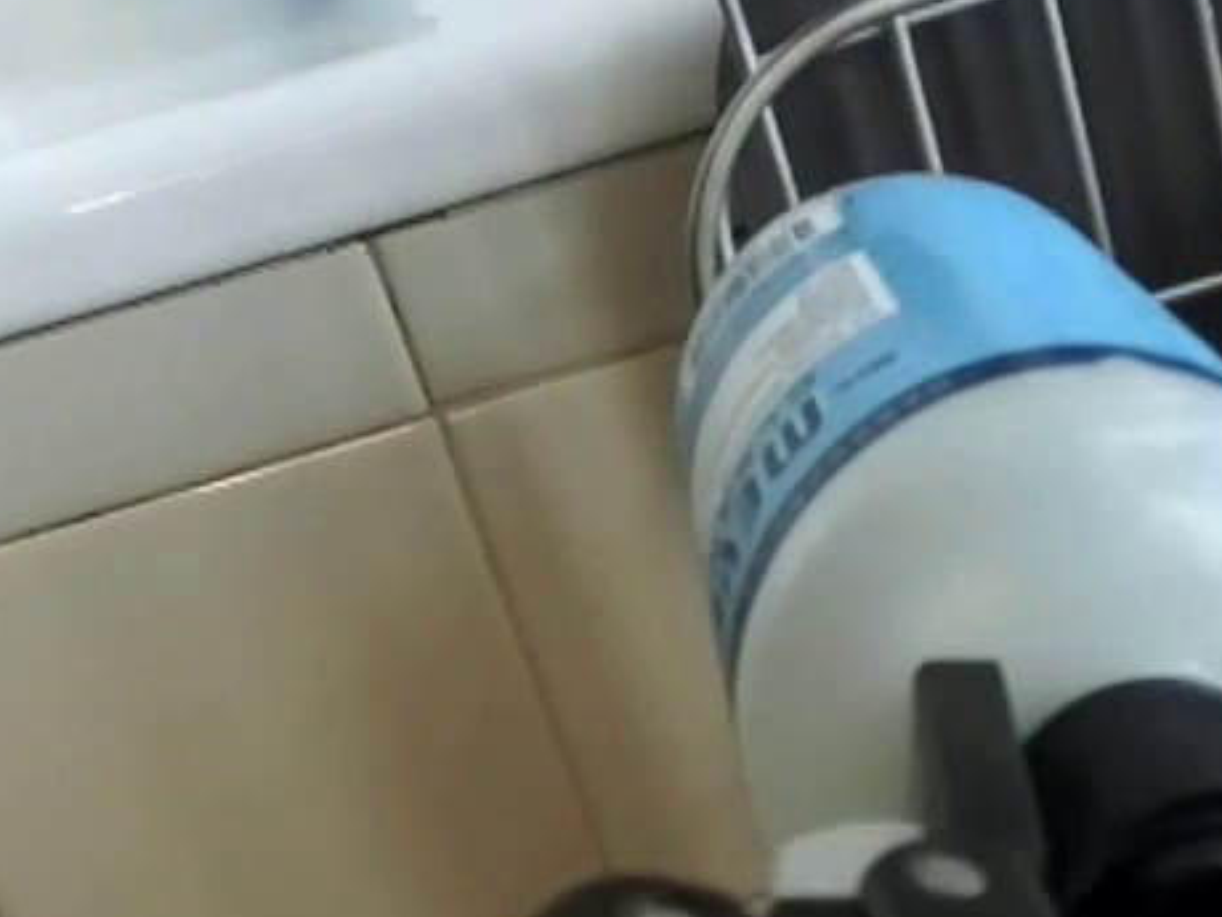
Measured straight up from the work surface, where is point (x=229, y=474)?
Roughly 0 mm.
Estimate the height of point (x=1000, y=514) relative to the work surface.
Roughly 285 mm.
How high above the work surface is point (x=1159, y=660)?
Roughly 298 mm.
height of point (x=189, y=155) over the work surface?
Roughly 0 mm.
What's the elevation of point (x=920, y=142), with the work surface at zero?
Roughly 53 mm.
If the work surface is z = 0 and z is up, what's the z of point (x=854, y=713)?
Roughly 290 mm.
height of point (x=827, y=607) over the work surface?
Roughly 282 mm.
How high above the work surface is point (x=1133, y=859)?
Roughly 322 mm.
